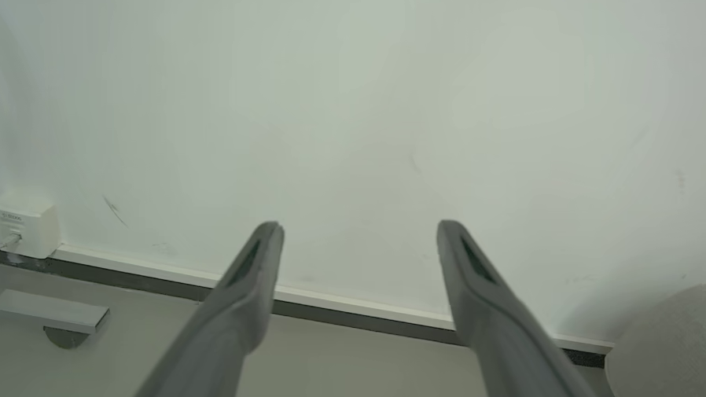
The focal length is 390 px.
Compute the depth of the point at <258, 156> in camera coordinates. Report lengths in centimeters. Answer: 59.3
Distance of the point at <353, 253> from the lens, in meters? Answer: 0.677
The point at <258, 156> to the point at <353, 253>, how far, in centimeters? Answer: 23.5
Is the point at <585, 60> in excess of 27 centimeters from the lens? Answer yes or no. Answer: yes
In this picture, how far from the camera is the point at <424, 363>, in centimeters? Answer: 71.7
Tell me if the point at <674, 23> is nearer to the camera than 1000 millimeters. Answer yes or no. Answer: yes
